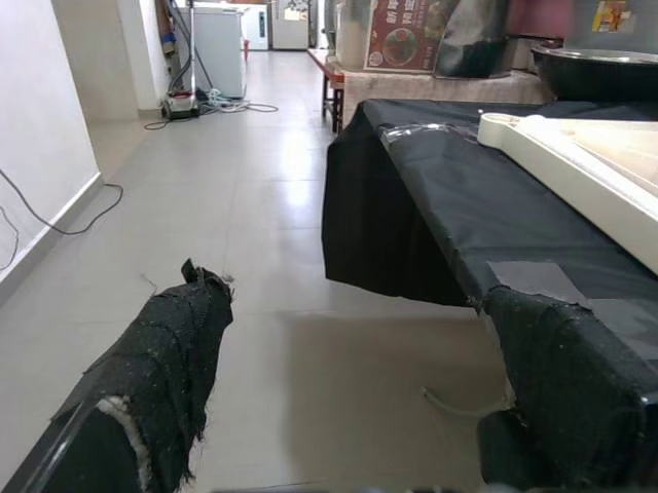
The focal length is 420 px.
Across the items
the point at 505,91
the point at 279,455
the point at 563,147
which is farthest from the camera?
the point at 505,91

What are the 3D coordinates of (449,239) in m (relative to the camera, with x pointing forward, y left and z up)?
(0.354, -0.099, 0.005)

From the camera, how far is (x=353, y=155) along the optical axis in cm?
82.9

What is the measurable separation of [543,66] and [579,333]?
1.01 meters

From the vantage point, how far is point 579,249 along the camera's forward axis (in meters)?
0.34

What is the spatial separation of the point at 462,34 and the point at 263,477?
3.571 ft

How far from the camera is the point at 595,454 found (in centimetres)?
6.3

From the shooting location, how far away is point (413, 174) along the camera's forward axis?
1.569ft

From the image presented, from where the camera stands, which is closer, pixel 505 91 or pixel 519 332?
pixel 519 332

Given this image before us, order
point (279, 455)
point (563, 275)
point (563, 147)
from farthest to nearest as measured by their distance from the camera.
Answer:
point (279, 455) → point (563, 147) → point (563, 275)

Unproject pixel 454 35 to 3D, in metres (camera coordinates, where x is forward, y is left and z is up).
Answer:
(1.013, -0.298, 0.511)

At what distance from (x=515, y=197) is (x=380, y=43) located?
29.63 inches

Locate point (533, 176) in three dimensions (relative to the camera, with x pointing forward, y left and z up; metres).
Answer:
(0.479, -0.230, 0.079)

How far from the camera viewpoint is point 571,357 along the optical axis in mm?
71

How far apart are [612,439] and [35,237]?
1772 millimetres

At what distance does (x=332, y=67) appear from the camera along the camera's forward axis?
1132 millimetres

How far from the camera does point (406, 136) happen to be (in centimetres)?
57.8

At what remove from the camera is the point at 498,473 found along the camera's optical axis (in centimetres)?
8.1

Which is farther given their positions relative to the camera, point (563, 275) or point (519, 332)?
point (563, 275)

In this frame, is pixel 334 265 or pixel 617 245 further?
pixel 334 265

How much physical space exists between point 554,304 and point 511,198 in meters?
0.37

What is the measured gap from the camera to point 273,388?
3.270ft
